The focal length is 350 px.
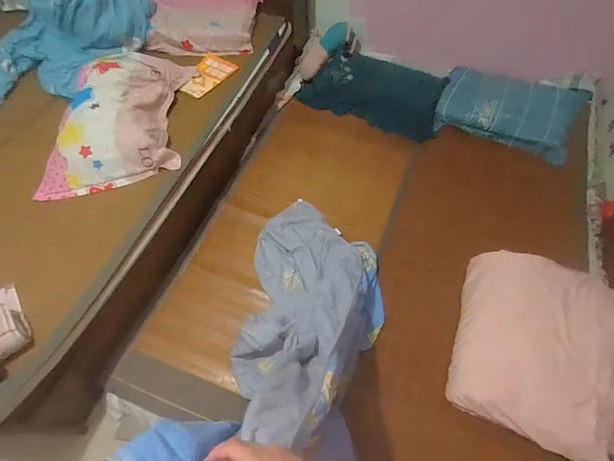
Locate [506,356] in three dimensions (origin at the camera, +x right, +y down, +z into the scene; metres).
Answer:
(0.625, 0.394, 1.097)

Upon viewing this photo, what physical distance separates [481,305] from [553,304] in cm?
20.3

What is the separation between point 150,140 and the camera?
3.980ft

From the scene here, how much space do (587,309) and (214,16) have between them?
5.903ft

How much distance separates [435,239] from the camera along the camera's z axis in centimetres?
147.5

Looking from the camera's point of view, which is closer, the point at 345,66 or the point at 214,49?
the point at 214,49

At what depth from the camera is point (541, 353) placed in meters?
1.05

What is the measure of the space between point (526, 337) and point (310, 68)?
1.58 meters

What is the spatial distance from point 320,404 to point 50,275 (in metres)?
1.60

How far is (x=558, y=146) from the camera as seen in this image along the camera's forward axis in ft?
5.06

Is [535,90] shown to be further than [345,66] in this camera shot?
No

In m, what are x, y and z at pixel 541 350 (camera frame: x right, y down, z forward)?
(0.702, 0.360, 1.050)

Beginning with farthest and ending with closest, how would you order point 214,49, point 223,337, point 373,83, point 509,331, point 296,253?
point 373,83
point 214,49
point 296,253
point 223,337
point 509,331

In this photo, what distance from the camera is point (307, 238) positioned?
139.5 cm

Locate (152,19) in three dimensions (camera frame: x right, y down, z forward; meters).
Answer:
(-0.716, -0.975, 1.623)

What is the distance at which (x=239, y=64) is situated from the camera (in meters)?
1.56

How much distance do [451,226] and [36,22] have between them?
6.702 ft

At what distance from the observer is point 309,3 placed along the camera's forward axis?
73.81 inches

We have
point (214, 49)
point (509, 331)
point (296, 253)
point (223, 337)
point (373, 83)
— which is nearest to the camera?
point (509, 331)

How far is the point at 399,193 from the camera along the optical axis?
5.113 ft

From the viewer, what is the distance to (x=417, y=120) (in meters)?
1.74

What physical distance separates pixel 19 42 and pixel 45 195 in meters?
0.90

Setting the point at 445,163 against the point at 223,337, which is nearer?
the point at 223,337
